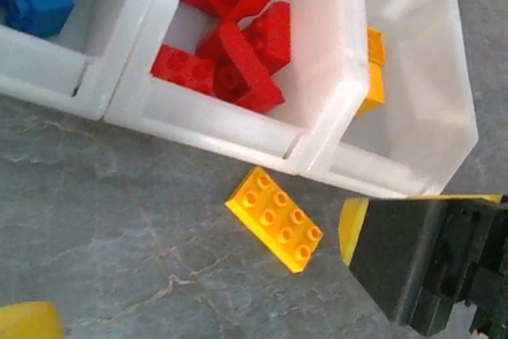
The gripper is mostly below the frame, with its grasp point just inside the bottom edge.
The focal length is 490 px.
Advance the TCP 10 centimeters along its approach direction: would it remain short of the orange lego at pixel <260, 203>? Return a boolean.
True
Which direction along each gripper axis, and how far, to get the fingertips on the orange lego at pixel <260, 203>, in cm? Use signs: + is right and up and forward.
[-2.3, -9.2, 18.4]
